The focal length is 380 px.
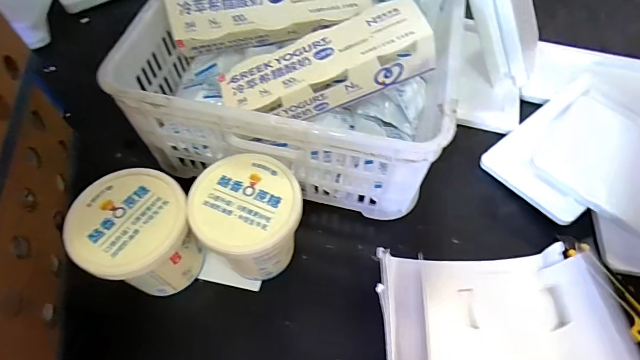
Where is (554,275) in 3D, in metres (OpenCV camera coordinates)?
(0.281, 0.115, 0.451)

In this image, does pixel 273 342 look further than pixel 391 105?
No

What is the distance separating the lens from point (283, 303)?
1.581 feet

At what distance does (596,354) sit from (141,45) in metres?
0.624

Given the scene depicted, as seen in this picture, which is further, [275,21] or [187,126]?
[275,21]

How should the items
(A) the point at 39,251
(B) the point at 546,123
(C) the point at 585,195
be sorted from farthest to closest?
(B) the point at 546,123 → (C) the point at 585,195 → (A) the point at 39,251

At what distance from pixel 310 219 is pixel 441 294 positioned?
19.9cm

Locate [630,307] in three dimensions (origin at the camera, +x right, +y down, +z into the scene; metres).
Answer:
(0.376, 0.155, 0.455)

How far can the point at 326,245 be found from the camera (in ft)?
1.682

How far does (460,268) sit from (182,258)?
34.4cm

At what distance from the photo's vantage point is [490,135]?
1.984 feet

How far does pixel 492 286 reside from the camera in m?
0.470

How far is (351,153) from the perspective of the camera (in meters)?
0.424

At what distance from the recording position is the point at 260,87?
1.589 feet

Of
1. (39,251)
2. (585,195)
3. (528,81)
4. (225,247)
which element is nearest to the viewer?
(225,247)

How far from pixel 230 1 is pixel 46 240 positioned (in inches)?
14.83

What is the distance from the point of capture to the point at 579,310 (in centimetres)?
40.4

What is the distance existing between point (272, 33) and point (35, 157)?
343 mm

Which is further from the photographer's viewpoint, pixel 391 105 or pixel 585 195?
pixel 391 105

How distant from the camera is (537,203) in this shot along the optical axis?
1.707 feet

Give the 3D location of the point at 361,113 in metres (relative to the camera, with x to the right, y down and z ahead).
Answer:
(0.065, -0.103, 0.585)

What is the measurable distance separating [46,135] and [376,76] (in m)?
0.436

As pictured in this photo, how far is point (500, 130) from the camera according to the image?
599 millimetres
